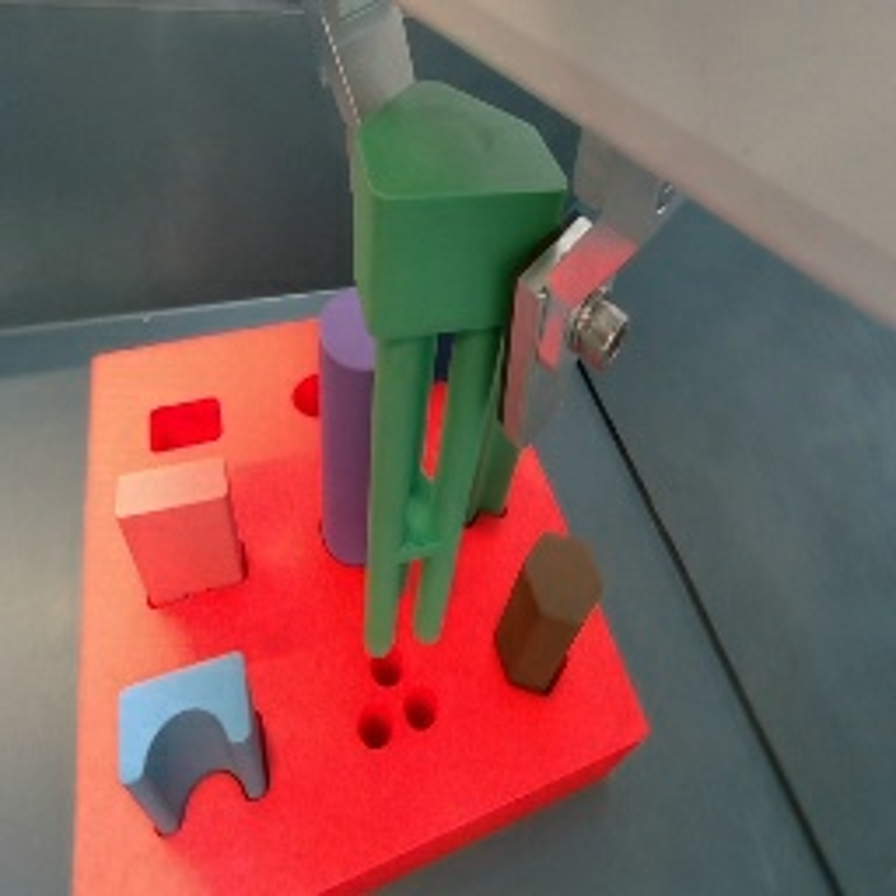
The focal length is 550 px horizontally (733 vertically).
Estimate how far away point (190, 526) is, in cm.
21.6
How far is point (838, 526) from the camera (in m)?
0.30
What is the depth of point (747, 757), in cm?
29.8
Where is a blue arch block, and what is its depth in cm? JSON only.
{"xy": [197, 743], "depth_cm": 19.2}
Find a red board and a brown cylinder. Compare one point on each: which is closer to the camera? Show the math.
Red board: pixel (106, 393), depth ≈ 29.0 cm
Brown cylinder: pixel (544, 614), depth ≈ 21.0 cm
Comparison: 21.0 < 29.0
Closer to the camera: brown cylinder
